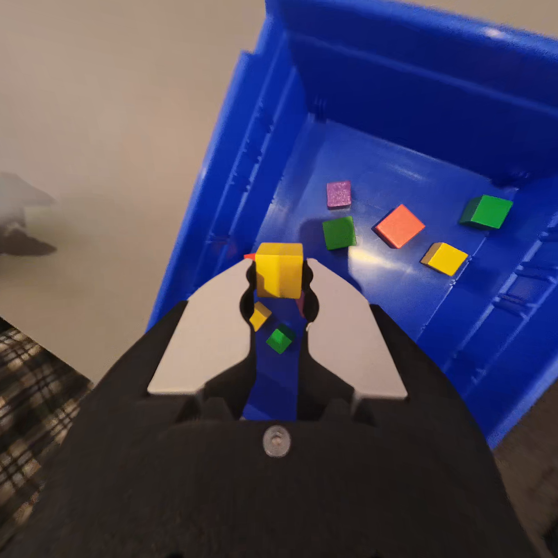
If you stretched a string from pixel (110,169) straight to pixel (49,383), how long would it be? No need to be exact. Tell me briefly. The distance of pixel (110,169) from pixel (49,383) is about 36 cm.
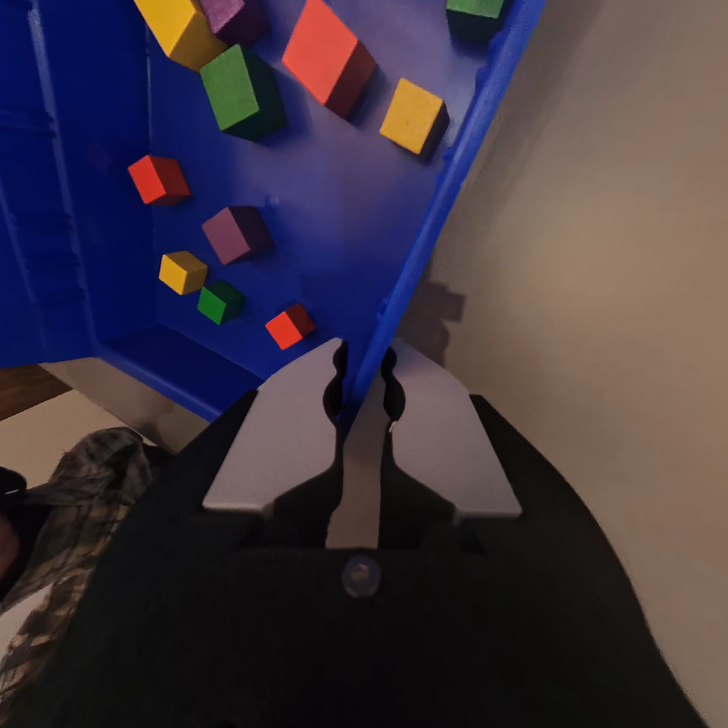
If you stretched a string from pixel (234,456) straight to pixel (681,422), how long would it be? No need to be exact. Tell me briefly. The distance of pixel (234,456) from pixel (681,422) is about 22 cm.
